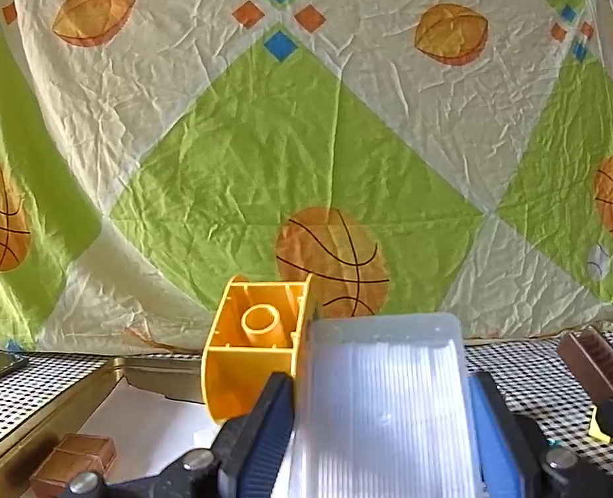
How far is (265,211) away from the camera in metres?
0.52

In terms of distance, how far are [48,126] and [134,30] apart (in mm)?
181

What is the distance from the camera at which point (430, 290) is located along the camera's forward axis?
1.814ft

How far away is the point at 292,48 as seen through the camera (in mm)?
521

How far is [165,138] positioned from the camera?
0.50 m

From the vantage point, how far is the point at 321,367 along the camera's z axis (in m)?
0.12

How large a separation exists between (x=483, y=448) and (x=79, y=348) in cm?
57.0

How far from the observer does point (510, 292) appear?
0.57 meters

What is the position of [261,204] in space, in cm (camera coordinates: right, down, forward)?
(-5.9, -5.7, 52.2)

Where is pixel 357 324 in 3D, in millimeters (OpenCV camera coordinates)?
(17, 25, 134)

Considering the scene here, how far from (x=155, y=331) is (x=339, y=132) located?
14.65 inches

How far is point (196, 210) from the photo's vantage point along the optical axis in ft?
1.68

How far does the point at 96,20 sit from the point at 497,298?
2.471 feet

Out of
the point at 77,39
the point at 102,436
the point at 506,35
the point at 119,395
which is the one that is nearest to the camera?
the point at 102,436

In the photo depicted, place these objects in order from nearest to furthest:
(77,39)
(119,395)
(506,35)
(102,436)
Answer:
(102,436)
(119,395)
(77,39)
(506,35)

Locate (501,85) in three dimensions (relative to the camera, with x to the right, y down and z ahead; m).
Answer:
(0.303, -0.274, 0.562)

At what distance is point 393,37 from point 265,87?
208 millimetres

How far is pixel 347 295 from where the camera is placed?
0.54 m

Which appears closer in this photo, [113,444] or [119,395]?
[113,444]

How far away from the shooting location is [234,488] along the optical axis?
2.74 inches

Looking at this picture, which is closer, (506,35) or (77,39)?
(77,39)

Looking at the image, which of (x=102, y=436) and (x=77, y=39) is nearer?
(x=102, y=436)

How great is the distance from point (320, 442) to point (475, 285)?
1.699 feet
